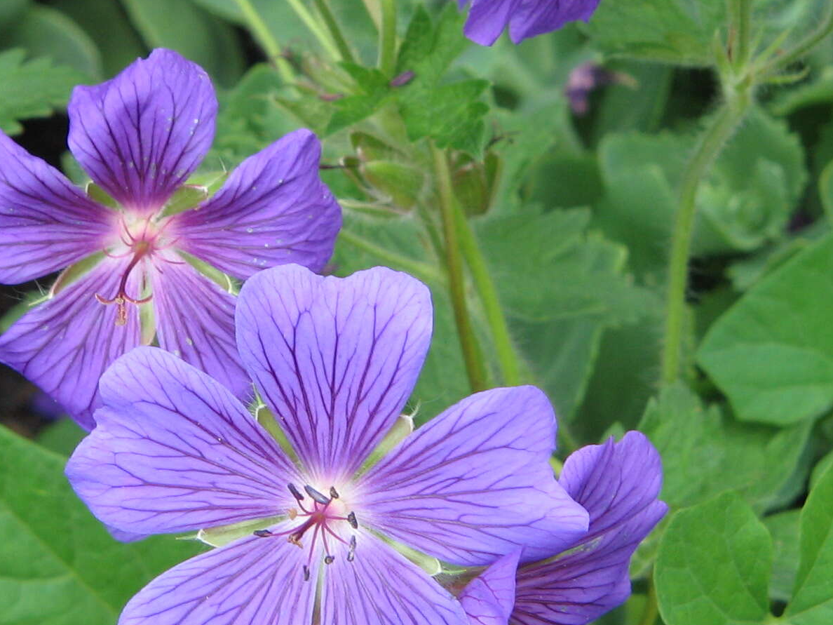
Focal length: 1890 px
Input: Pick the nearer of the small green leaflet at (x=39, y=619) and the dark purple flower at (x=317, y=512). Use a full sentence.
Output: In the comparison between the small green leaflet at (x=39, y=619) and the dark purple flower at (x=317, y=512), the closer to the camera is the dark purple flower.
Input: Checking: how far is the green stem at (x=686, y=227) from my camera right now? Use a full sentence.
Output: The green stem at (x=686, y=227) is at a depth of 20.1 cm.
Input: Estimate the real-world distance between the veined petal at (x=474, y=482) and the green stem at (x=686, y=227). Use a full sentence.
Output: Between the veined petal at (x=474, y=482) and the green stem at (x=686, y=227), the distance is 6.2 cm.
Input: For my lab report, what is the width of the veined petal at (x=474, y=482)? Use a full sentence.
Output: The real width of the veined petal at (x=474, y=482) is roughly 1.6 cm.
